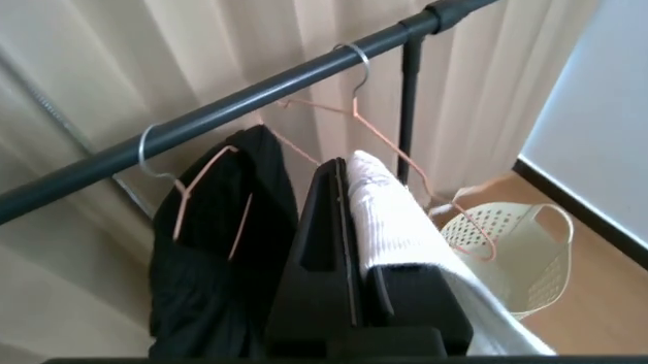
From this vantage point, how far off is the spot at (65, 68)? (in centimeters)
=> 48.1 cm from the camera.
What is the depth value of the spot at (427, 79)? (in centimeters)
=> I'd estimate 89.2 cm.
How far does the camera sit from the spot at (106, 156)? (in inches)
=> It's roughly 11.5 in from the lens.
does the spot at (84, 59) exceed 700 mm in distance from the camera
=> no
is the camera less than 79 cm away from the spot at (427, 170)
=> no
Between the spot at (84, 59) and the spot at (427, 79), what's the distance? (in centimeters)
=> Approximately 74.7 cm.
